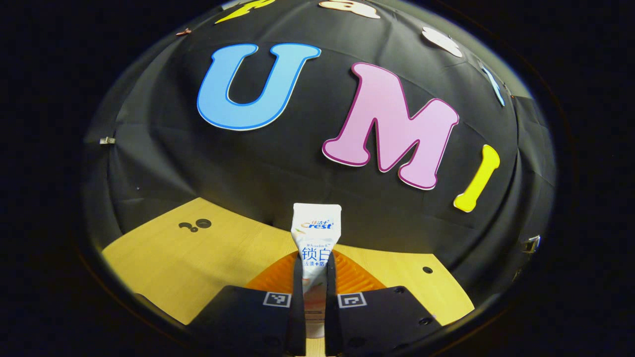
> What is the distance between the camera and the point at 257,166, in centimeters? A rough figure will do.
around 40cm
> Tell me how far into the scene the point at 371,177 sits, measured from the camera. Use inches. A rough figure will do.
around 15in
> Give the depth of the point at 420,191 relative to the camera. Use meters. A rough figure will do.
around 0.39m
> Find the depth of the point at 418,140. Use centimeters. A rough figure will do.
around 34cm
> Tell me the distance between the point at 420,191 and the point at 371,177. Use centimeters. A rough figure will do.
around 17cm
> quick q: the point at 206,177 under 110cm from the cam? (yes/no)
yes
